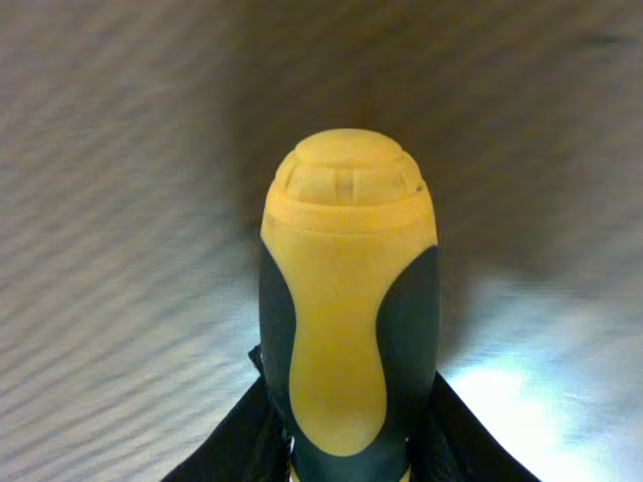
(1) Find the distance between point [335, 429] and the camera. Answer in mm.
Solution: 68 millimetres
(2) am i right that point [40, 451] is further from camera than point [596, 367]
Solution: Yes
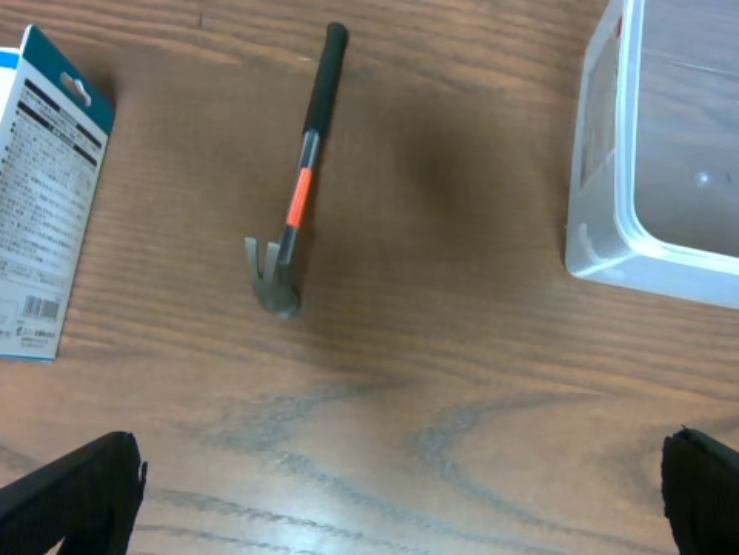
(3) Find the distance between point [704, 278] and the camera. Answer in mm.
Solution: 212 millimetres
(4) am i right that point [210, 117] is further from camera than point [25, 507]
Solution: Yes
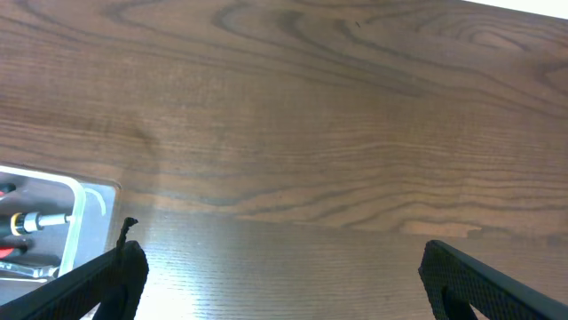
(5) Find the distance between point [272, 49] and the camera. Answer in mm.
Solution: 392 millimetres
